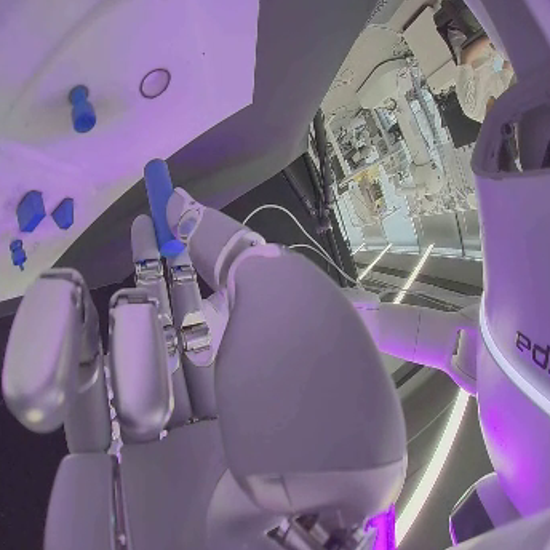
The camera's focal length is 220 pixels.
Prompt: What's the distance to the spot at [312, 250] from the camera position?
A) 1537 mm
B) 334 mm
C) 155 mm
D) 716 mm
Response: D) 716 mm

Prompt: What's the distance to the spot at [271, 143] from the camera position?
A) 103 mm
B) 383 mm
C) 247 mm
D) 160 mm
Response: B) 383 mm

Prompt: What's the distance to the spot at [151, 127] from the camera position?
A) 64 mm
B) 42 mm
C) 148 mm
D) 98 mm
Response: C) 148 mm

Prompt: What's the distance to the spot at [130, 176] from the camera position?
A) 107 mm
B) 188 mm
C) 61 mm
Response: B) 188 mm

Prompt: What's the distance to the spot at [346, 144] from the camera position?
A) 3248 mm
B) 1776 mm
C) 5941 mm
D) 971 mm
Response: A) 3248 mm

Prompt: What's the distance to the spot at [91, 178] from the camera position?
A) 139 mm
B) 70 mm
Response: A) 139 mm

